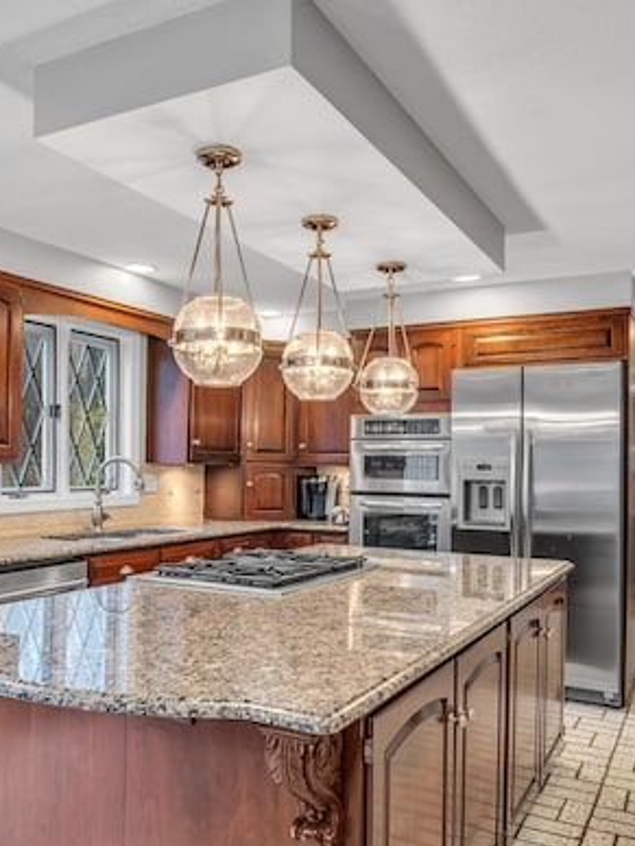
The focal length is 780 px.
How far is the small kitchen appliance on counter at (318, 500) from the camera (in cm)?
563.7
